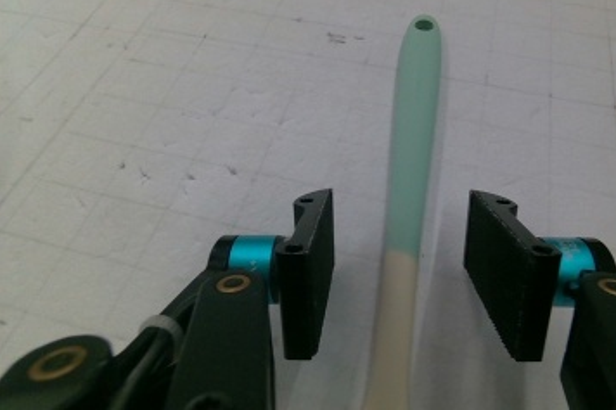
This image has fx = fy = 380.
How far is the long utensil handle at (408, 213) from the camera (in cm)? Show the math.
Actual size ≈ 1.2 cm
Edge pixels: (387, 211), (425, 215)
Size in the image = √((425 - 387)² + (215 - 211)²) = 38 px
Distance from the camera = focal length · actual size / size in the image = 380 · 1.2 / 38 = 12.0 cm
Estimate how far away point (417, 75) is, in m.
0.145
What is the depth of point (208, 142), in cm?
13.3
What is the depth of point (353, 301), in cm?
10.6
